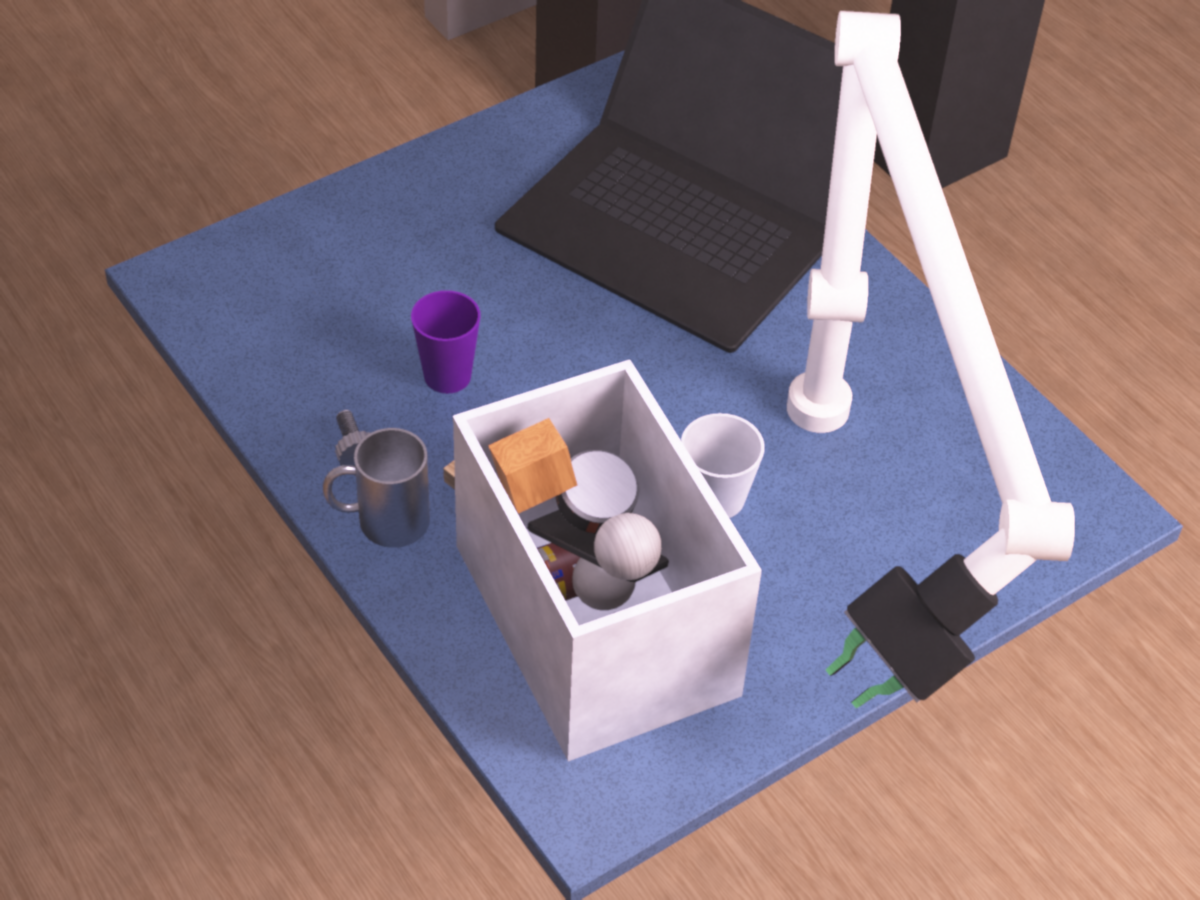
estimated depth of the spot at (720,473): 2.44 metres
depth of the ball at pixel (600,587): 2.22 metres
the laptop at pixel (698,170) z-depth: 2.75 metres
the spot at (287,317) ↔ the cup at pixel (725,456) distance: 0.57 metres
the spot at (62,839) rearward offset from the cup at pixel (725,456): 0.53 metres
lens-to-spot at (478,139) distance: 2.79 metres
